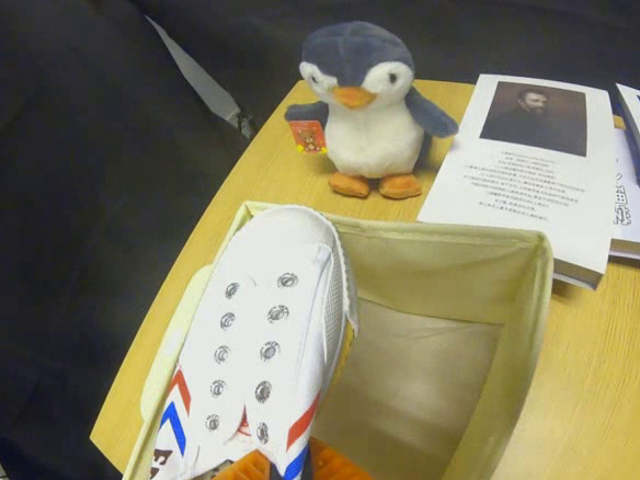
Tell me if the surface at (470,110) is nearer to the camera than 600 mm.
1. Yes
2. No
1
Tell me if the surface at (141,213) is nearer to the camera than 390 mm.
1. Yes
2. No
2
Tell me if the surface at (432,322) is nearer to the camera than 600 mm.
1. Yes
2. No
1
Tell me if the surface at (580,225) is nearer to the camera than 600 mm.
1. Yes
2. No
1
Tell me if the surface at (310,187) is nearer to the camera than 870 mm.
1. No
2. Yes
2
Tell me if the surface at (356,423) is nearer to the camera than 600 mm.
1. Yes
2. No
1
